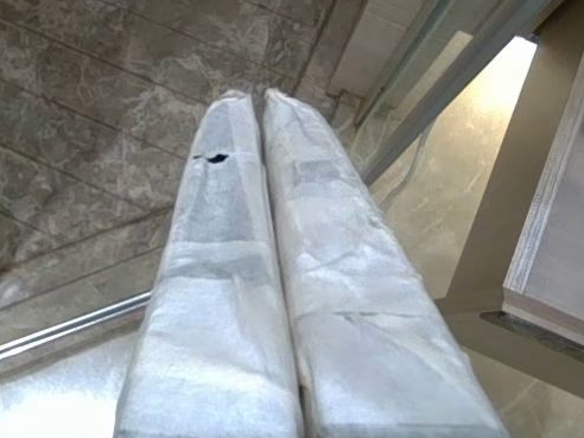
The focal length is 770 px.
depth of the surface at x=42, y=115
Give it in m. About 0.865 metres.
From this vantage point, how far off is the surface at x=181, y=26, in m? About 0.919 metres.
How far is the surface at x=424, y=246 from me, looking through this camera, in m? About 0.965 metres.
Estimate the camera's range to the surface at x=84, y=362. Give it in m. About 0.829 metres.
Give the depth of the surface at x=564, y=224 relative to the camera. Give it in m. About 0.741 metres.
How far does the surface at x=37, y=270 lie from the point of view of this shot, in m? About 0.829 metres.
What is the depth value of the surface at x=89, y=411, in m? About 0.821 metres.
